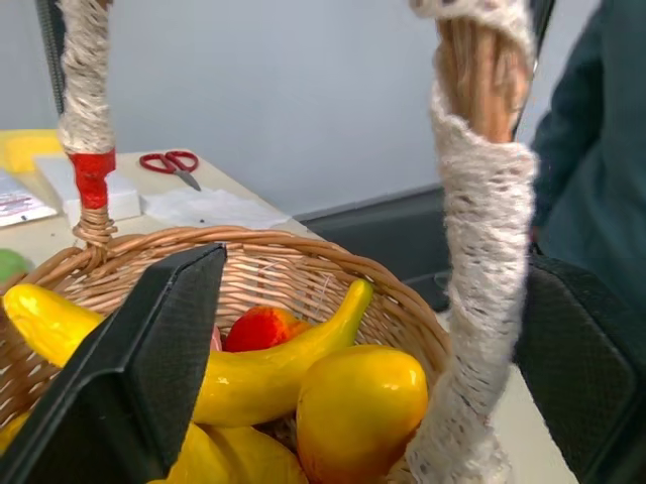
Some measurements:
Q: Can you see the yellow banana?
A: Yes.
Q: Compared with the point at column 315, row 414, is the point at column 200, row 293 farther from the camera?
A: No.
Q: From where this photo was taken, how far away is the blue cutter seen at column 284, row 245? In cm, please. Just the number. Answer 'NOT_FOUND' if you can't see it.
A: NOT_FOUND
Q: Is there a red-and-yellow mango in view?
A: Yes.
